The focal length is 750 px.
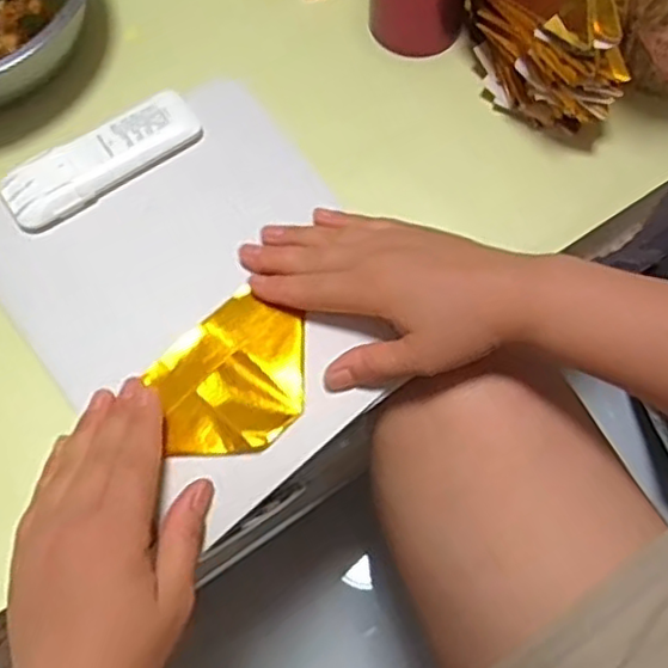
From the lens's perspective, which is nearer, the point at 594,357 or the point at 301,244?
the point at 594,357

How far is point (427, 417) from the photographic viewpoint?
1.453ft

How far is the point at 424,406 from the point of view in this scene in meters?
0.445

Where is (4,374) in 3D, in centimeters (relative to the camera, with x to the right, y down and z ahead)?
(-21.2, 2.4, 51.5)

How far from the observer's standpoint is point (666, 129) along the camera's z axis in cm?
49.3

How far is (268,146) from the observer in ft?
1.645

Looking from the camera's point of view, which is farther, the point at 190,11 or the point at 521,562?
the point at 190,11

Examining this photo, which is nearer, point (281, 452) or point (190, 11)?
point (281, 452)

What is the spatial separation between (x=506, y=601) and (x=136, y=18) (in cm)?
46.6

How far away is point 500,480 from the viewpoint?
1.423 ft

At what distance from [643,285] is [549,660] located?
21.1 cm

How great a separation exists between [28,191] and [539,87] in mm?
327

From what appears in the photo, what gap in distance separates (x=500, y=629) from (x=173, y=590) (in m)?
0.182

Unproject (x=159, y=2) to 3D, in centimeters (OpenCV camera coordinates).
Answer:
(-13.0, -24.8, 55.0)

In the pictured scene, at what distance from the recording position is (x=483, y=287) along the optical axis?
0.399 meters

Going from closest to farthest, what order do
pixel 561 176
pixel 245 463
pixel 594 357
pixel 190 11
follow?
pixel 594 357 → pixel 245 463 → pixel 561 176 → pixel 190 11

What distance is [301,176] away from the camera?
492mm

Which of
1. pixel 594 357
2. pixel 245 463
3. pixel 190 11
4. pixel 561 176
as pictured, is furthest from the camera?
pixel 190 11

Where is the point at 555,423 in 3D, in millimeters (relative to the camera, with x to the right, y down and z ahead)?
(132, 52, 445)

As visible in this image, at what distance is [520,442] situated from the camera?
43.5 cm

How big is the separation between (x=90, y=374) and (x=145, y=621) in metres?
0.139

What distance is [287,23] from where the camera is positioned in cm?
54.9

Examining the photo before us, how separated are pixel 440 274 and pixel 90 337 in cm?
20.5
